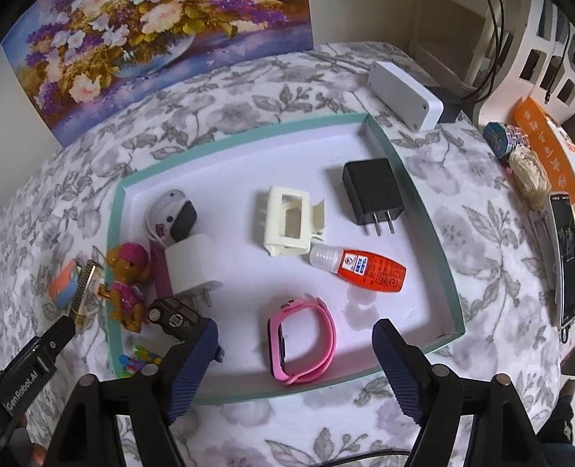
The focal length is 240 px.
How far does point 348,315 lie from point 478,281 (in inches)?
5.43

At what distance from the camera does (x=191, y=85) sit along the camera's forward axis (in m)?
0.343

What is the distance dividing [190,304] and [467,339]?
0.248 meters

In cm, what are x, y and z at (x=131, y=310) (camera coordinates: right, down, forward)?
(-13.6, 6.4, 17.1)

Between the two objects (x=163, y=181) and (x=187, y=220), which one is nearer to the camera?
(x=187, y=220)

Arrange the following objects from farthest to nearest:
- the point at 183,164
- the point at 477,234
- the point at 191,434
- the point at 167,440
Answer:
the point at 183,164
the point at 477,234
the point at 191,434
the point at 167,440

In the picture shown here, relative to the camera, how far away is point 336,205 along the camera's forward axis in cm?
21.7

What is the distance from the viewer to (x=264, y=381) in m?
0.164

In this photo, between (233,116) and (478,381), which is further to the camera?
(233,116)

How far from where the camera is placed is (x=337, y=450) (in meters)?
0.134

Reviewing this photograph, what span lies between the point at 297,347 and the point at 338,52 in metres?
0.468

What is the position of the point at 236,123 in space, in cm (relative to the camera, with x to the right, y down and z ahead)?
(-6.4, -14.0, 28.0)

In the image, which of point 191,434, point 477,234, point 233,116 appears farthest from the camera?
point 233,116

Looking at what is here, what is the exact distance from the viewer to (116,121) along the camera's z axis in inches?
13.48

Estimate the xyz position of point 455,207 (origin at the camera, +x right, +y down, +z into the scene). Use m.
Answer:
(0.175, -0.032, 0.208)

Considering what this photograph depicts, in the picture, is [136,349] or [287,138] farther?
[287,138]

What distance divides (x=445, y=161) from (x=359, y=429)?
29.2cm

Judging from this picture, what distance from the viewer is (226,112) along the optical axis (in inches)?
11.49

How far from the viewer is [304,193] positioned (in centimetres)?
19.7

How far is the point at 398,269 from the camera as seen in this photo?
16.8 cm

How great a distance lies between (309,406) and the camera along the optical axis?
15.4 cm

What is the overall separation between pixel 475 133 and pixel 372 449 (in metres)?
0.407
